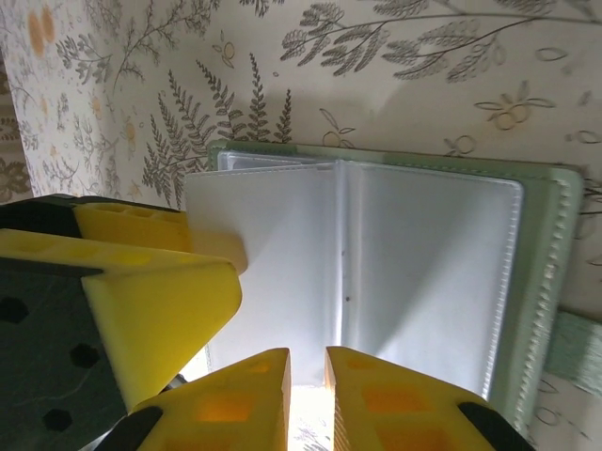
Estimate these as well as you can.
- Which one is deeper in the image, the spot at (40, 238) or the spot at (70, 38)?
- the spot at (70, 38)
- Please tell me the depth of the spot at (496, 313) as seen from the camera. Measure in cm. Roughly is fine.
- approximately 11 cm
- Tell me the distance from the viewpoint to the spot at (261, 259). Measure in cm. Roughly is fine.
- approximately 14 cm
